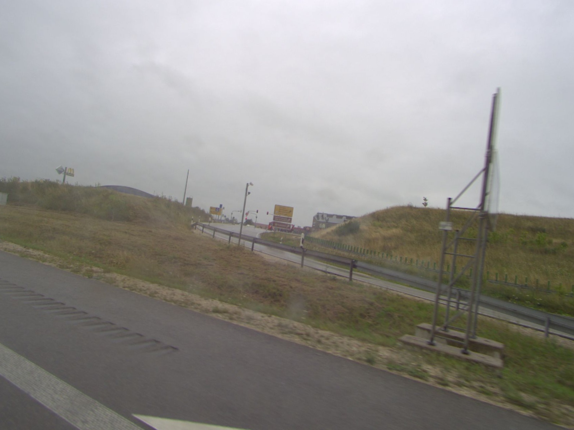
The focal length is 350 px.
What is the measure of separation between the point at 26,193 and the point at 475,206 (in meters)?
56.2

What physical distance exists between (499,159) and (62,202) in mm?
42911

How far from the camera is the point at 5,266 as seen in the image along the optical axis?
674 cm

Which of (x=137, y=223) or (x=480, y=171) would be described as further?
(x=137, y=223)

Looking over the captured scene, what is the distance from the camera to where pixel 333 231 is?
227 ft

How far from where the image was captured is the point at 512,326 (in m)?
8.31

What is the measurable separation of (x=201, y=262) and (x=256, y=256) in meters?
5.30

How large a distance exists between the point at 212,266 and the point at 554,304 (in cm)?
1670

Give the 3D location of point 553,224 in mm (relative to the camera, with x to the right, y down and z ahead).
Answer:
(43643, 1512, 60866)

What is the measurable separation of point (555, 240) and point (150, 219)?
57571 millimetres

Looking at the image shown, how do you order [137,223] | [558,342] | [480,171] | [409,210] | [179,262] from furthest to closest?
[409,210] → [137,223] → [179,262] → [558,342] → [480,171]

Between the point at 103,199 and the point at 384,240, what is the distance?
41.9 metres

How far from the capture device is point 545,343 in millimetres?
7400

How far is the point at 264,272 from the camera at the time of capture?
12168 mm

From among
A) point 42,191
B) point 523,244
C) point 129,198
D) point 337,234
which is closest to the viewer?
point 129,198

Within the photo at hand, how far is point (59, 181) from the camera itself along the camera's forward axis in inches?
1906

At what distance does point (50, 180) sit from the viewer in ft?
161

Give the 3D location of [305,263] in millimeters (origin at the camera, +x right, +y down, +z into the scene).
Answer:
(908, 2315, 17523)

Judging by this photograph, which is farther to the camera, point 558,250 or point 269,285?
point 558,250

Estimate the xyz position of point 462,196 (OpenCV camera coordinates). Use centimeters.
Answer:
(292, -30, 612)

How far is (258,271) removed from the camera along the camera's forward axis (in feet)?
39.8

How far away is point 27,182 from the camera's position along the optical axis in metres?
50.1

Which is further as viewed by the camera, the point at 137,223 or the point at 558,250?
the point at 558,250
